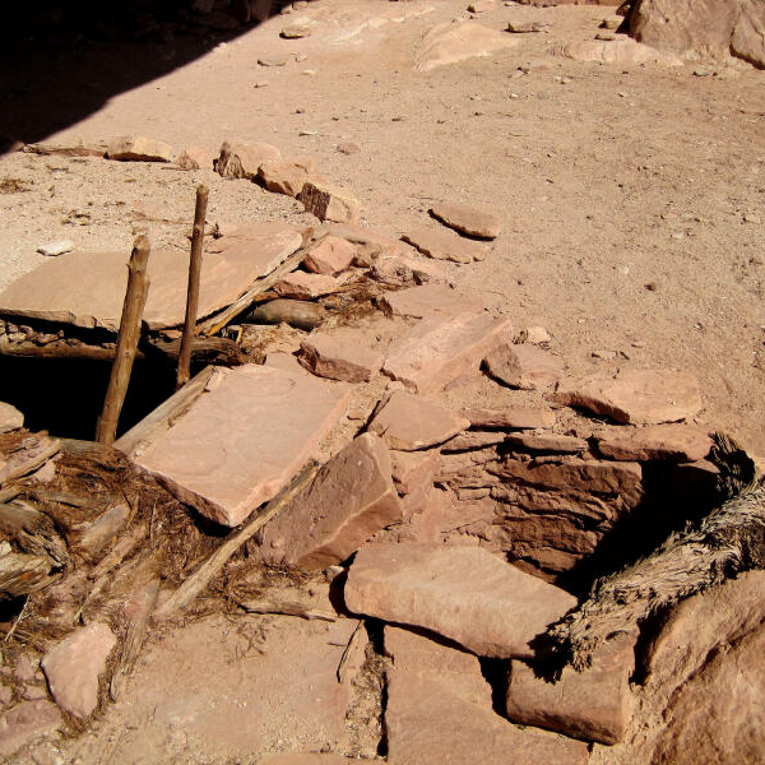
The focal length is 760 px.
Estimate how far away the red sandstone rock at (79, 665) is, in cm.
292.6
